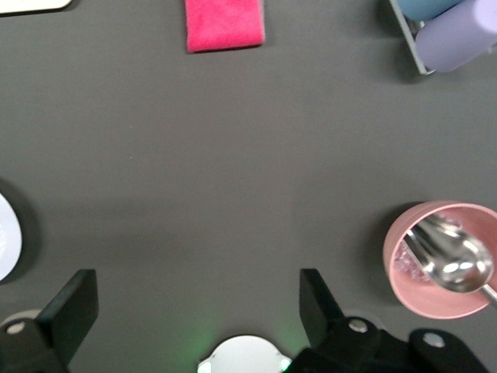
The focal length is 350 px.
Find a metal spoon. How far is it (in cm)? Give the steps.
Location: (453, 257)
Opposite edges: (441, 285), (474, 237)
Size in pixels = √((474 − 441)² + (285 − 237)²) = 58 px
Actual size ≈ 9.4 cm
Depth = focal length × actual size ÷ size in pixels = 350 × 9.4 ÷ 58 = 56.7 cm
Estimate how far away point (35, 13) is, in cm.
54.6
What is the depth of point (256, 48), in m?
0.554
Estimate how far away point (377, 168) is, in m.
0.595
